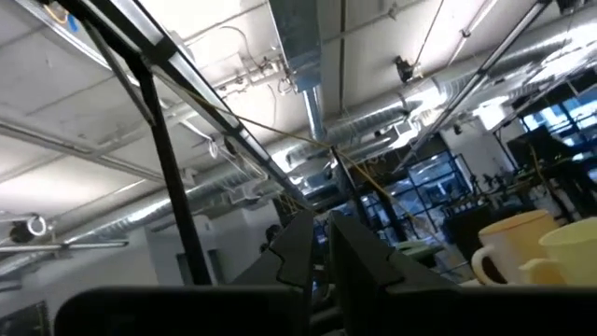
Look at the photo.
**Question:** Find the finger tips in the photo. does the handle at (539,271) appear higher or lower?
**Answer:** lower

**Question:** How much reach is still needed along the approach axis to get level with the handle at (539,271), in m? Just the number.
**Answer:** 0.147

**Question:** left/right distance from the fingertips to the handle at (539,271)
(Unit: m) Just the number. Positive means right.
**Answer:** 0.233

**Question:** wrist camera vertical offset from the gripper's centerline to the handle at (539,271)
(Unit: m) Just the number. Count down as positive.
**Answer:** 0.142

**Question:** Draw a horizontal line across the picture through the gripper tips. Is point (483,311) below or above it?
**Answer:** below

